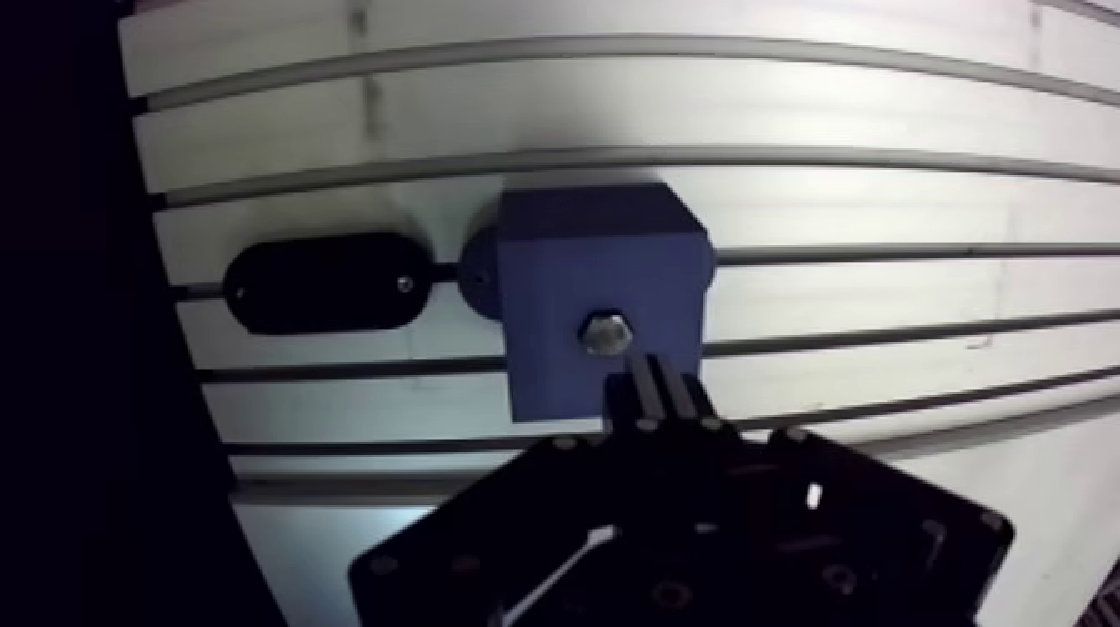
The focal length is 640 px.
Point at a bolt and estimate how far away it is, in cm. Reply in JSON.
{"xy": [605, 331], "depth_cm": 23.1}
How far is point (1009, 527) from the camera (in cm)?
9.3
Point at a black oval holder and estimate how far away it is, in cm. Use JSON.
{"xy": [325, 284], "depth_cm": 28.5}
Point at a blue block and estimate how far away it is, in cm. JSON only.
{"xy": [592, 284], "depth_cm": 22.5}
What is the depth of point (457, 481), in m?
0.35
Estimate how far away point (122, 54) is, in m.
0.24
